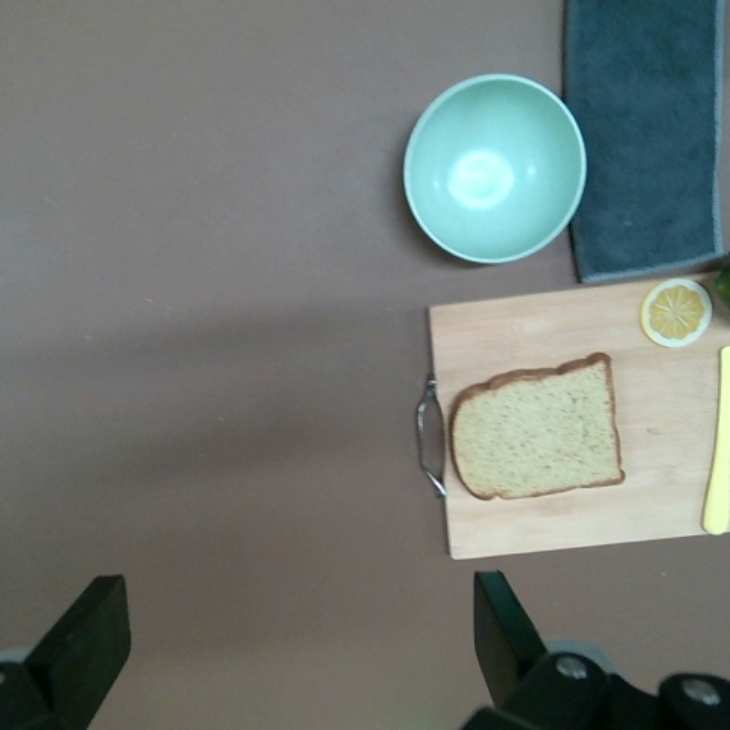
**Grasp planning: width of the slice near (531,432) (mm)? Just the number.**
147

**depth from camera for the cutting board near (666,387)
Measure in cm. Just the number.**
51

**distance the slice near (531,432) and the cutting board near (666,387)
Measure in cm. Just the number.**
12

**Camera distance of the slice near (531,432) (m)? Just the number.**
0.51

